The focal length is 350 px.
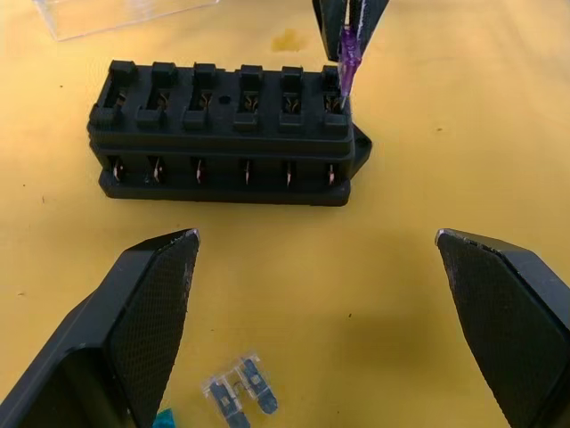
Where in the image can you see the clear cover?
[117, 13]

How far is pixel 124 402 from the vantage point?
61 mm

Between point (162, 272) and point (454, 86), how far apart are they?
0.517 feet

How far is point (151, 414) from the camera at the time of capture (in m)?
0.07

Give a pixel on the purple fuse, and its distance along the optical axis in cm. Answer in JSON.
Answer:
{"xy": [349, 56], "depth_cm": 10.2}

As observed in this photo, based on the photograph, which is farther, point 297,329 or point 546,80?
point 546,80

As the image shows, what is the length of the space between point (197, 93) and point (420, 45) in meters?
0.12

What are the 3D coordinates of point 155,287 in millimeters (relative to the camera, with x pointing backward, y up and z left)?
(-72, -16, 27)

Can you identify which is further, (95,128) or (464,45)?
(464,45)

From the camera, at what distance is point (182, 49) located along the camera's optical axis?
17.3 centimetres

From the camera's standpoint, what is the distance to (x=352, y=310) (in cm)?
11.0

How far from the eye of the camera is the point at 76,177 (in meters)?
0.14

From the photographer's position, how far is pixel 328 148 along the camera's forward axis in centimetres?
11.5

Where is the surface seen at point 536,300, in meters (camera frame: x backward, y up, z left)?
(-0.063, -0.017, -0.046)

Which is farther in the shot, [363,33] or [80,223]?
[80,223]

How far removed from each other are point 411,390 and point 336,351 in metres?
0.02

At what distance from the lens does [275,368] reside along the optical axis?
0.10 m

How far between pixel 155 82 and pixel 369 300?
10.5 cm

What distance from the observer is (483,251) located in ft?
0.26
